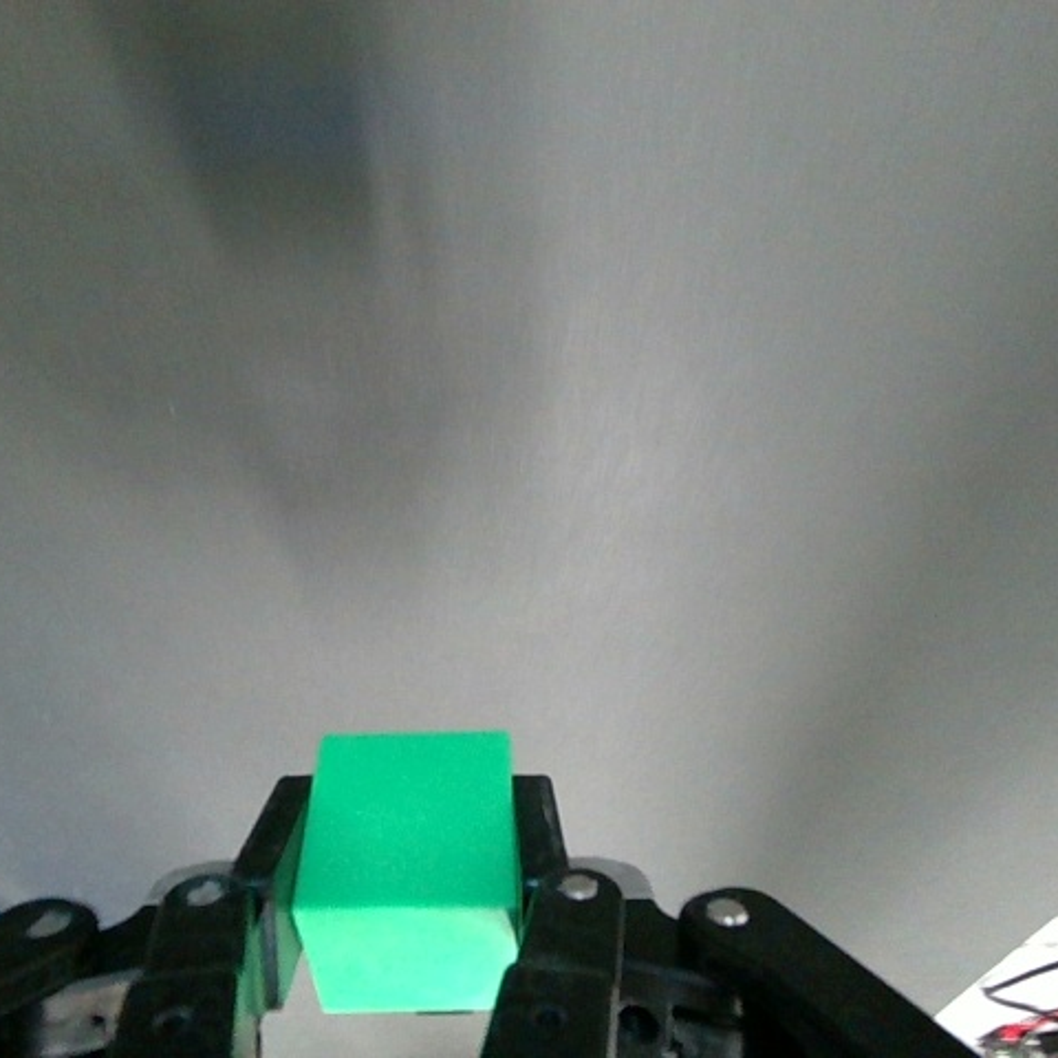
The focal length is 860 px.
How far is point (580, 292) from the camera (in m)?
0.211
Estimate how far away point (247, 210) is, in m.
0.195
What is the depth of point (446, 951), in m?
0.134
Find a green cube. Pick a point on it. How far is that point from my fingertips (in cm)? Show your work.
Where the fingertips would meet: at (416, 861), depth: about 16.4 cm
Green cube: at (408, 867), depth: about 13.2 cm
Ahead = object depth - fingertip depth = 13.2 - 16.4 = -3.2 cm
Right of the fingertips: about 0.1 cm
Down from the fingertips: about -1.1 cm
Straight-line distance = sqrt(ahead^2 + right^2 + down^2) = sqrt((-3.2)^2 + 0.1^2 + (-1.1)^2) = 3.4 cm
